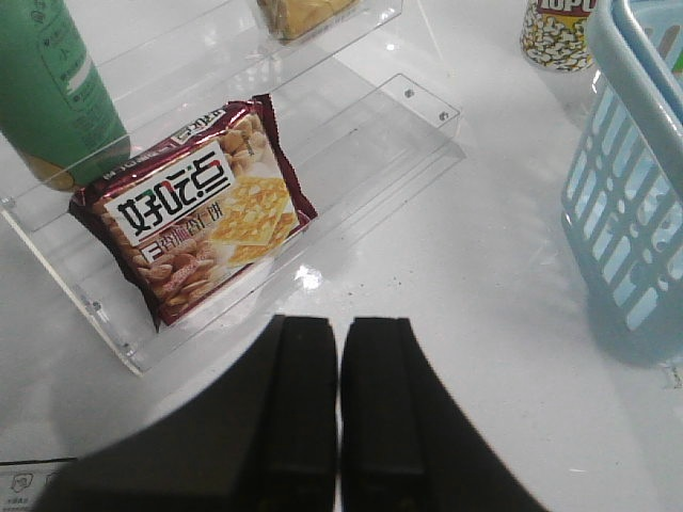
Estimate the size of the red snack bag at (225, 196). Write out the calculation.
Physical size ≈ 13.7 cm
Opposite edges: (118, 261), (286, 160)
Size in pixels = √((286 - 118)² + (261 - 160)²) = 196 px
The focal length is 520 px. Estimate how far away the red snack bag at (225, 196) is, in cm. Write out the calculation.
Depth = focal length × physical size / size in pixels = 520 × 13.7 / 196 = 36.3 cm
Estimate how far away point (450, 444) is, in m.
0.076
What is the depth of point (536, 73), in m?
0.557
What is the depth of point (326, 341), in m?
0.104
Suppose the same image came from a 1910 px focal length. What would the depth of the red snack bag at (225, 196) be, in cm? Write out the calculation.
Depth = focal length × physical size / size in pixels = 1910 × 13.7 / 196 = 133.5 cm
